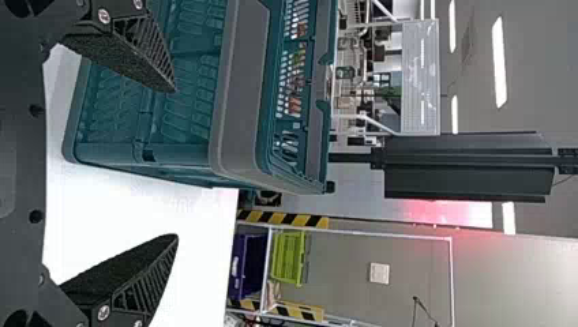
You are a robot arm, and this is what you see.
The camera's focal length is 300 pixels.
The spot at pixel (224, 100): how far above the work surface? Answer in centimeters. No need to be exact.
20 centimetres.
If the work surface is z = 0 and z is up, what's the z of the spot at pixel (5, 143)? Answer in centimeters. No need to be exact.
25 centimetres.
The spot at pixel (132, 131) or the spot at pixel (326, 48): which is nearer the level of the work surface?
The spot at pixel (132, 131).
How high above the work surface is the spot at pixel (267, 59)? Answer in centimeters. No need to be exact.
24 centimetres.
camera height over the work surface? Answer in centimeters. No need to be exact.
35 centimetres.
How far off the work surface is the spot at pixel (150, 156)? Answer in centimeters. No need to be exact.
11 centimetres.
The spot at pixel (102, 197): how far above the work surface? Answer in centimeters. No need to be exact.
0 centimetres.
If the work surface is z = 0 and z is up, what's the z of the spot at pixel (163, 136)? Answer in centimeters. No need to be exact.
13 centimetres.
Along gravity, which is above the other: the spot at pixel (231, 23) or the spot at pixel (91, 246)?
The spot at pixel (231, 23).
